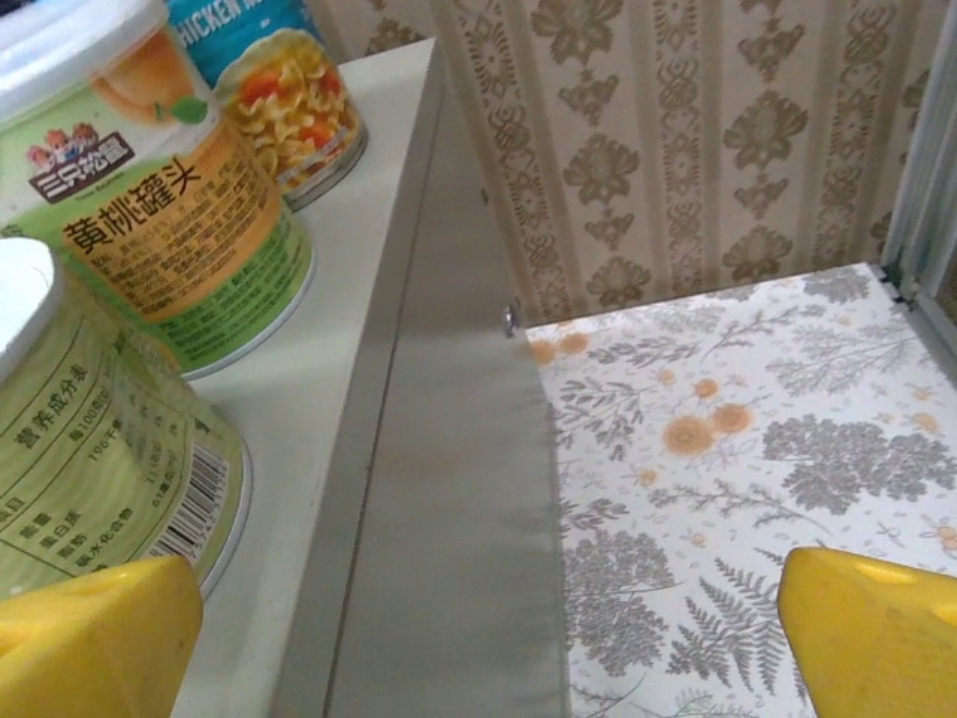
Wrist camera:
### Along the gripper's pointing direction, how far is the fingertip plane from the can seen at (260, 53)? Tell me briefly.
14.7 cm from the fingertips.

### vertical offset of the can seen at (260, 53) from the tool axis in the gripper's frame? Tell me briefly.
The can seen at (260, 53) is 8.2 cm up.

### Do you need to move left to be aligned with the can seen at (260, 53)? Return a boolean.
true

